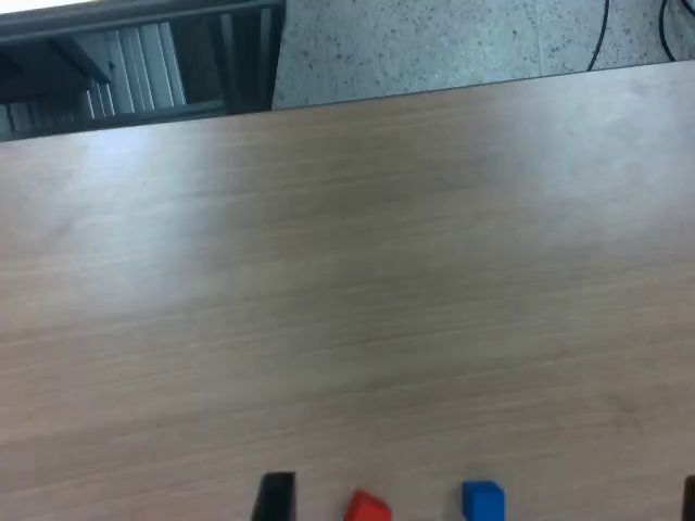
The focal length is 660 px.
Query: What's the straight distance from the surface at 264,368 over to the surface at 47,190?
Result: Somewhere around 20.1 cm.
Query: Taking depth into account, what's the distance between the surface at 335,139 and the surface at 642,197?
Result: It's about 25.2 cm.
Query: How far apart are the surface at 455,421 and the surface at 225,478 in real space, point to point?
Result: 18.1 cm
